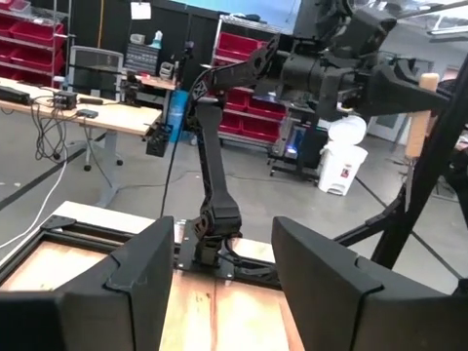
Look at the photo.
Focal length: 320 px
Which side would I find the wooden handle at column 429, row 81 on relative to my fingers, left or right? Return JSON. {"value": "right"}
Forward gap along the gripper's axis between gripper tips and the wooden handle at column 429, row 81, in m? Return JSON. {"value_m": 0.260}
